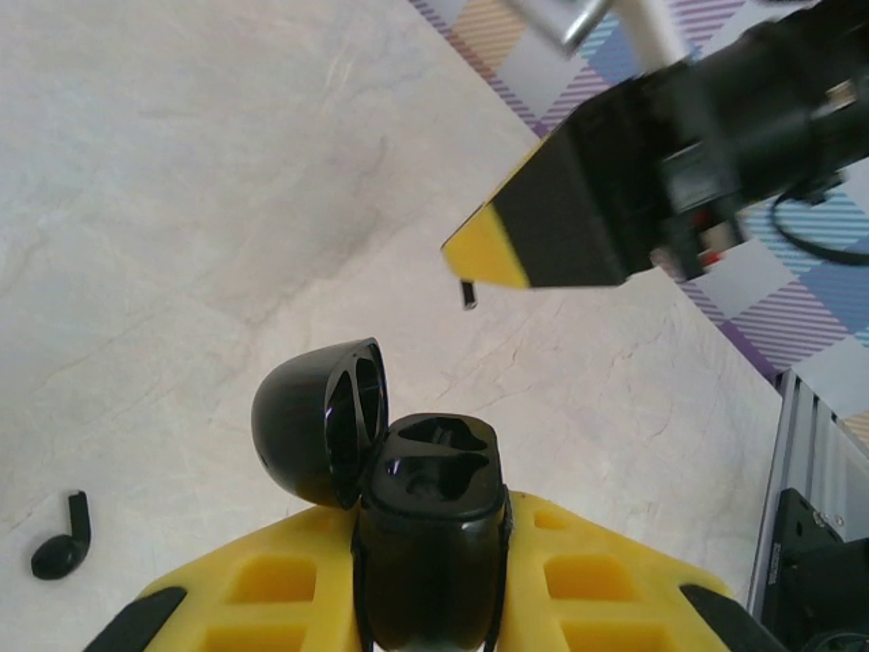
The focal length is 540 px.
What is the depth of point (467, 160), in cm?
51.7
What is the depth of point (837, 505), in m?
0.523
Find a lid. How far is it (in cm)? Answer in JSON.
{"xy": [318, 420], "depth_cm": 6.8}
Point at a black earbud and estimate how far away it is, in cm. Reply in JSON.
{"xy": [61, 553], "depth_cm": 19.7}
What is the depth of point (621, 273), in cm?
18.9
